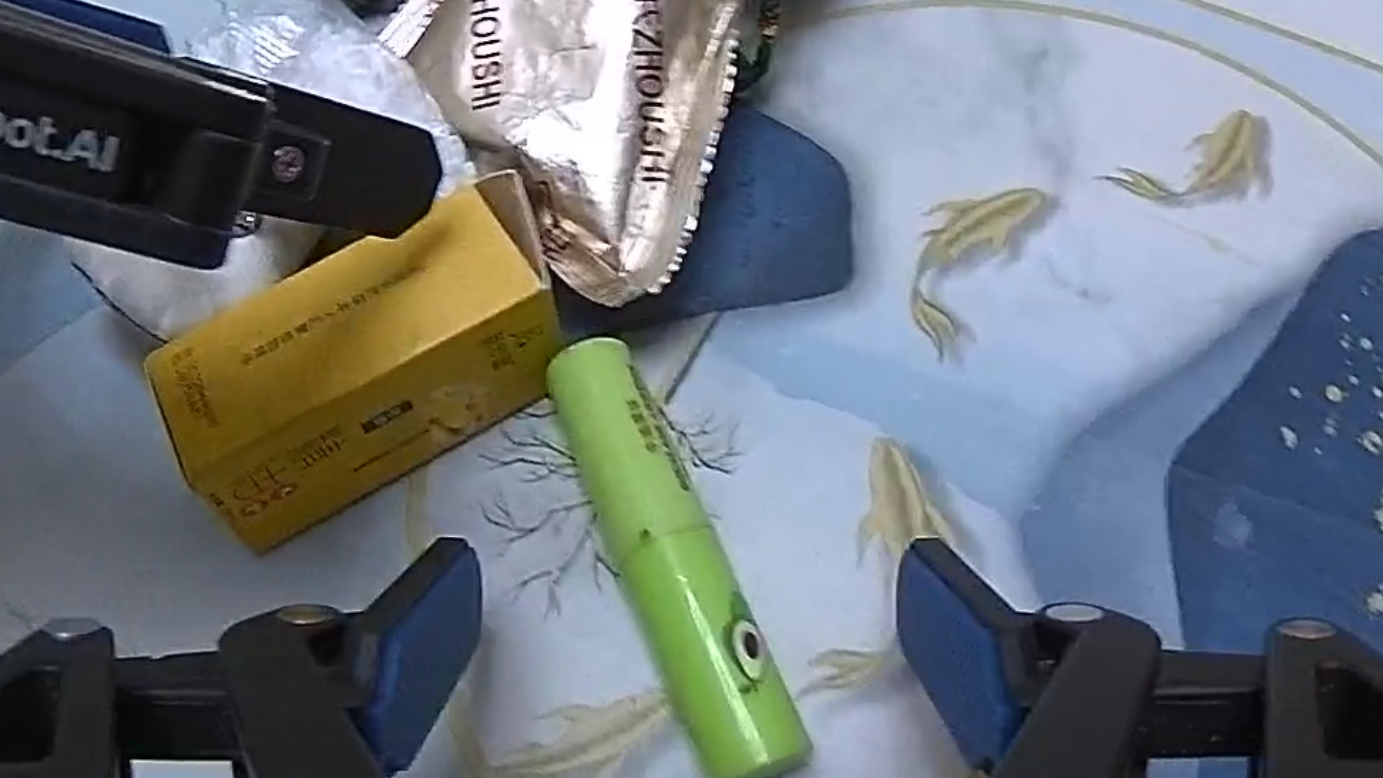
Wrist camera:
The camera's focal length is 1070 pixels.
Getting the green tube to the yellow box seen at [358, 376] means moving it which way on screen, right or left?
left
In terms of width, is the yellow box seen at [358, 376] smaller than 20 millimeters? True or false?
false
